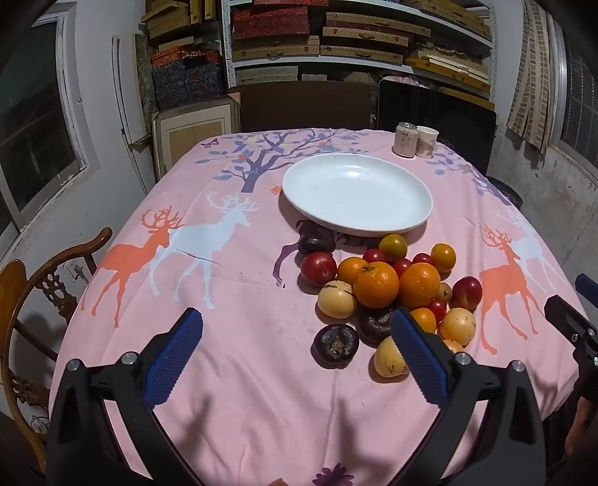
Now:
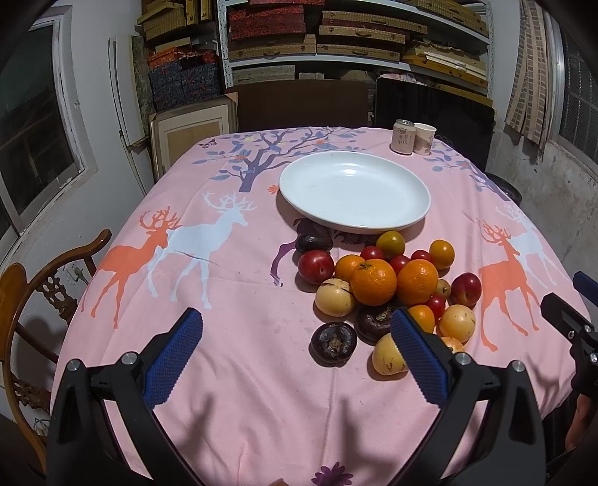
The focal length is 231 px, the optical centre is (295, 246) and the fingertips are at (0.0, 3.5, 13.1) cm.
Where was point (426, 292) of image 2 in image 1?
[428, 295]
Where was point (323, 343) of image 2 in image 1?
[325, 345]
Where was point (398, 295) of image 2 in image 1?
[400, 297]
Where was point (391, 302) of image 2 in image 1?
[393, 305]
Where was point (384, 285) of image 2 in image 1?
[386, 287]
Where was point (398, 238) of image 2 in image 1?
[401, 241]
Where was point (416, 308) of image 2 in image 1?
[418, 311]
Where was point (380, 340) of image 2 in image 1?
[382, 342]
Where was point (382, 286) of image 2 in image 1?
[384, 289]
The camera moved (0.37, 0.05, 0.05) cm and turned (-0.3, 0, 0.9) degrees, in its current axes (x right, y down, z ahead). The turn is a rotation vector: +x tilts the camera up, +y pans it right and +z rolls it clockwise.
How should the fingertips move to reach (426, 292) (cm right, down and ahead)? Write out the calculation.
Same point in image 1: (428, 295)
Lens distortion: too large to triangulate
Estimated depth ≈ 18.9 cm
Right of the camera ≈ 12.4 cm
Down from the camera ≈ 4.4 cm
Offset = (right, down, depth) - fingertips = (12.4, 4.4, 18.9) - (0.0, 3.5, 13.1) = (12.4, 0.9, 5.8) cm
Between the fingers? no
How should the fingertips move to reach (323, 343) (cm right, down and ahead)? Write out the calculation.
Same point in image 1: (325, 345)
Lens distortion: small
Corrected for the turn = (325, 345) rotated by (0.3, 0, -0.9) degrees = (326, 343)
Shift in x = 326 - 323 = 3 px, too small to triangulate
Estimated depth ≈ 18.9 cm
Right of the camera ≈ 2.5 cm
Down from the camera ≈ 8.6 cm
Offset = (right, down, depth) - fingertips = (2.5, 8.6, 18.9) - (0.0, 3.5, 13.1) = (2.5, 5.1, 5.8) cm
Between the fingers? no
